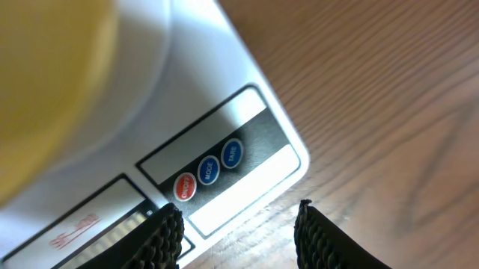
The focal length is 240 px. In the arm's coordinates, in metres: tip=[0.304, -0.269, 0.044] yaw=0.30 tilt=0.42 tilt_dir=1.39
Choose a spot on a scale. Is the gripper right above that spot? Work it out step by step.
Scale: pixel (206, 153)
Where the gripper would land: (227, 194)
Error right in the image ≈ -0.010 m
Error up in the image ≈ 0.022 m
Image right, in the arm's axes = (cos(yaw), sin(yaw)) = (cos(0.30), sin(0.30)) = (0.955, 0.296)
Image up, in the arm's axes = (-sin(yaw), cos(yaw)) = (-0.296, 0.955)
Move = error right × image right + error up × image up = -0.010 × (0.955, 0.296) + 0.022 × (-0.296, 0.955) = (-0.016, 0.018) m
Goal = tip + move = (0.304, -0.269) + (-0.016, 0.018) = (0.288, -0.251) m
Distance to move = √((-0.016)² + 0.018²) = 0.024 m
Lined up (within 0.02 m)? 0.024 ≥ 0.02, so no
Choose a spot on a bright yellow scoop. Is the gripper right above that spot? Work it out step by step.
Bright yellow scoop: pixel (58, 32)
Where the gripper would land: (227, 194)
Error right in the image ≈ -0.065 m
Error up in the image ≈ 0.070 m
Image right, in the arm's axes = (cos(yaw), sin(yaw)) = (cos(0.30), sin(0.30)) = (0.955, 0.296)
Image up, in the arm's axes = (-sin(yaw), cos(yaw)) = (-0.296, 0.955)
Move = error right × image right + error up × image up = -0.065 × (0.955, 0.296) + 0.070 × (-0.296, 0.955) = (-0.083, 0.048) m
Goal = tip + move = (0.304, -0.269) + (-0.083, 0.048) = (0.221, -0.221) m
Distance to move = √((-0.083)² + 0.048²) = 0.096 m
Lined up (within 0.02 m)? 0.096 ≥ 0.02, so no
